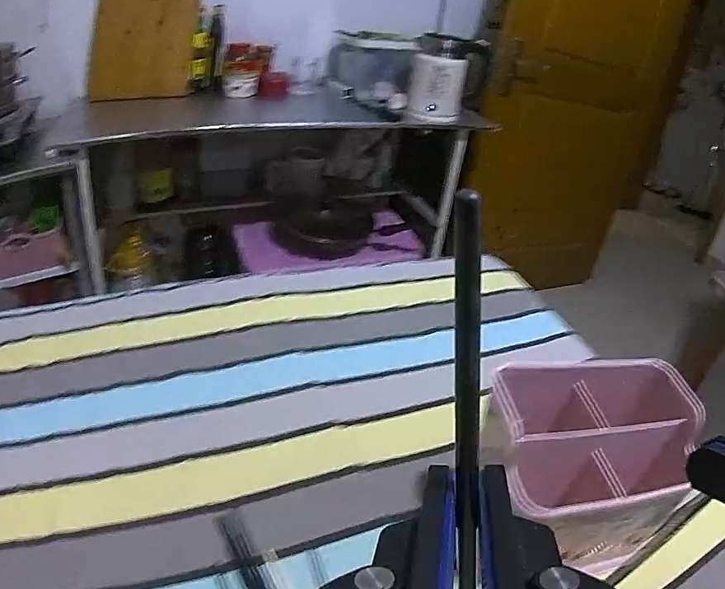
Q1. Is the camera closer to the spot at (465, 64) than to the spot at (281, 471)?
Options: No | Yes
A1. No

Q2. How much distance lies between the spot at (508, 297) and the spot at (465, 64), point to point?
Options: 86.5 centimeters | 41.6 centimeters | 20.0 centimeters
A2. 86.5 centimeters

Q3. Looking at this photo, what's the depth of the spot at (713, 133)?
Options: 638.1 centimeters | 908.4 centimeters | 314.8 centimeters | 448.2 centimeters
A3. 314.8 centimeters

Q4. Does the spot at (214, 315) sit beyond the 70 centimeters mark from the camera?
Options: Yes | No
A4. No

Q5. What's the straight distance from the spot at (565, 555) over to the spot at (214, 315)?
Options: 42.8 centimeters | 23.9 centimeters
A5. 42.8 centimeters

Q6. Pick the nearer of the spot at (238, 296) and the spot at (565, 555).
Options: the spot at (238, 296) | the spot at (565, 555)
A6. the spot at (565, 555)

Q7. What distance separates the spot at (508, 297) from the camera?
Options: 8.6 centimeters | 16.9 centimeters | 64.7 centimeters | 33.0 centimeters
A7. 64.7 centimeters

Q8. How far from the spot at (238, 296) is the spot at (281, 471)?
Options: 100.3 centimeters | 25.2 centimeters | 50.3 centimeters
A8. 25.2 centimeters

